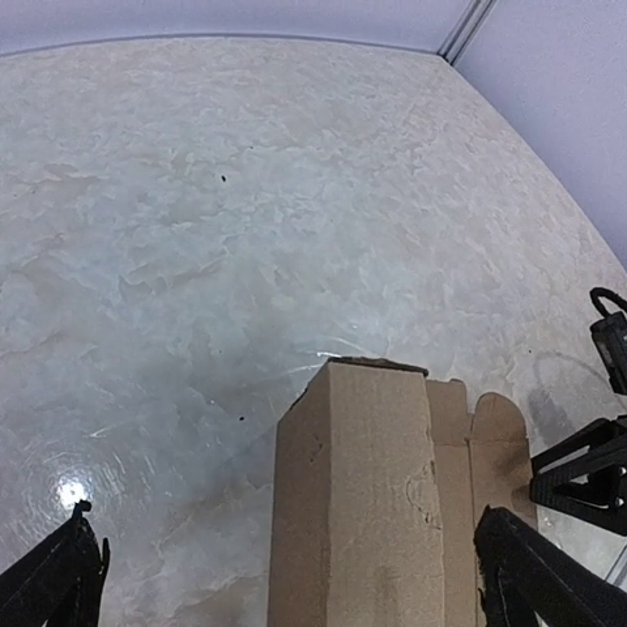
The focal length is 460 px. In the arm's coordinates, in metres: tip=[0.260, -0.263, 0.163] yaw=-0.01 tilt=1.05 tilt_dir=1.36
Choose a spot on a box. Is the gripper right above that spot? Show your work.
Box: at (389, 470)
Spot straight below the gripper: (190, 559)
Error right in the image ≈ 0.063 m
Error up in the image ≈ 0.033 m
Image right, in the arm's axes = (cos(yaw), sin(yaw)) = (cos(-0.01), sin(-0.01)) = (1.000, -0.010)
Image up, in the arm's axes = (-sin(yaw), cos(yaw)) = (0.010, 1.000)
Move = error right × image right + error up × image up = 0.063 × (1.000, -0.010) + 0.033 × (0.010, 1.000) = (0.063, 0.032) m
Goal = tip + move = (0.260, -0.263) + (0.063, 0.032) = (0.323, -0.231) m
Length of the move = √(0.063² + 0.032²) = 0.071 m
Lined up (within 0.02 m)? 0.071 ≥ 0.02, so no
